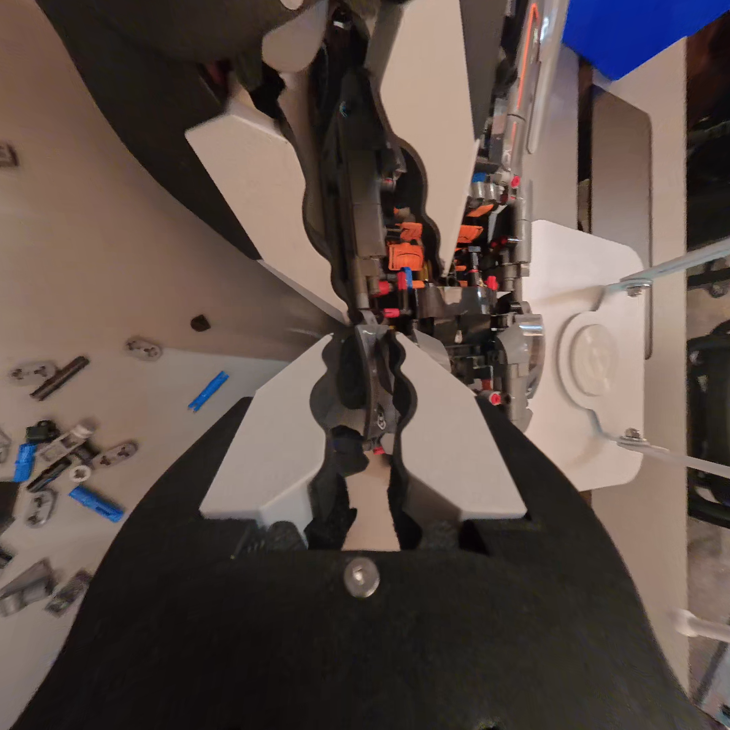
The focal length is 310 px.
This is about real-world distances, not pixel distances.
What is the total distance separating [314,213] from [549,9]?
5.75 inches

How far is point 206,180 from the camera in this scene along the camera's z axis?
3.39 inches

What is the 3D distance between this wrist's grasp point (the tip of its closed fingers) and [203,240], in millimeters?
102

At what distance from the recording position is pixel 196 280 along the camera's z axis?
162 millimetres

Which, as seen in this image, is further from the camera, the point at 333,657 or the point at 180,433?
the point at 180,433

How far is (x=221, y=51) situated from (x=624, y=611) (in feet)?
0.426

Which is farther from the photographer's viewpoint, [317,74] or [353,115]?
[317,74]

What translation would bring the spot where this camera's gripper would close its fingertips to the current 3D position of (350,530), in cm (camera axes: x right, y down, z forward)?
(-1.0, 11.8, 3.8)

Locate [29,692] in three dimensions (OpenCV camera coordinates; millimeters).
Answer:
(-146, 143, 133)

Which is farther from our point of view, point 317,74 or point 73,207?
point 317,74

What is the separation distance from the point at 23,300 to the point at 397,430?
18.1 cm

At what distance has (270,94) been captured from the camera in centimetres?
8.9

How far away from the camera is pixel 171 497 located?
0.213 ft

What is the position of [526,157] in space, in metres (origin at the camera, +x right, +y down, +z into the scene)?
(0.133, -0.170, 0.251)

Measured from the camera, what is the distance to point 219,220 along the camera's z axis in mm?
96

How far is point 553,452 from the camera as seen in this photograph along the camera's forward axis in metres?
0.254

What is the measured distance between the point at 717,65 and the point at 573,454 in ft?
7.403

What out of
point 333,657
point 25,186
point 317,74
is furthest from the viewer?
point 317,74

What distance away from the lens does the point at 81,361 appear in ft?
0.459

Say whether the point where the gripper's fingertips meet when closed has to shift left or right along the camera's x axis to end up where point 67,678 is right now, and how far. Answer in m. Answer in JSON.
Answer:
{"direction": "left", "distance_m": 0.041}

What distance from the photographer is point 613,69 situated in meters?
0.284

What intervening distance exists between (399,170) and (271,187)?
8.1 centimetres

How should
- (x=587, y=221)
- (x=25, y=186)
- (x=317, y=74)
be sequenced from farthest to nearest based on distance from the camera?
(x=587, y=221) > (x=317, y=74) > (x=25, y=186)

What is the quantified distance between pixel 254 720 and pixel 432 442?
0.056 meters

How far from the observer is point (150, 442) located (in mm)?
153

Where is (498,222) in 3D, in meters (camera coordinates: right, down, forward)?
(0.081, -0.086, 0.185)

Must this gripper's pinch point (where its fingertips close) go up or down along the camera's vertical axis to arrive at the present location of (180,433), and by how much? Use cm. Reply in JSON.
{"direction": "down", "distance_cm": 5.0}
